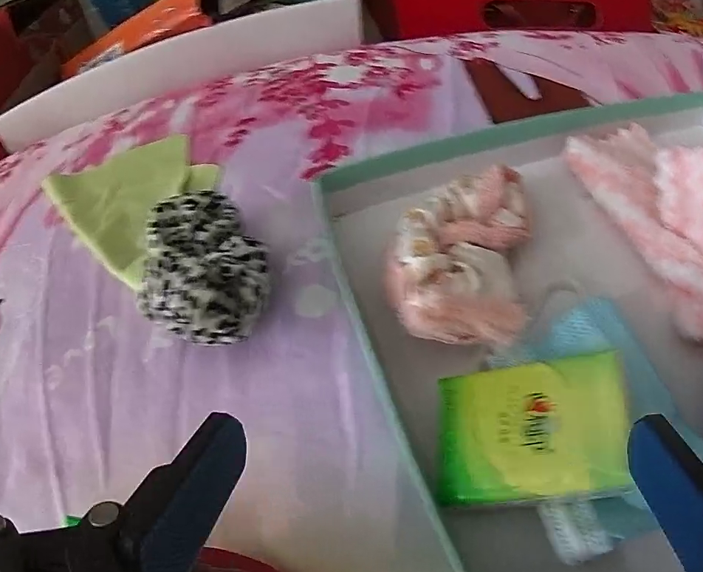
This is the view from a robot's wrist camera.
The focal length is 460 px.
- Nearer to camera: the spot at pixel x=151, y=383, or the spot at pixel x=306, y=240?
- The spot at pixel x=151, y=383.
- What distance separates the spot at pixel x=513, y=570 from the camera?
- 5.1 inches.
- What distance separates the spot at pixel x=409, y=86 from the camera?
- 12.0 inches.
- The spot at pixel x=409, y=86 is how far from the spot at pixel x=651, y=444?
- 11.3 inches.
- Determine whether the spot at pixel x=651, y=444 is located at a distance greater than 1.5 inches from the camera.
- Yes.
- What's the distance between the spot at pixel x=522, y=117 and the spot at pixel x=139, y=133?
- 11.3 inches.
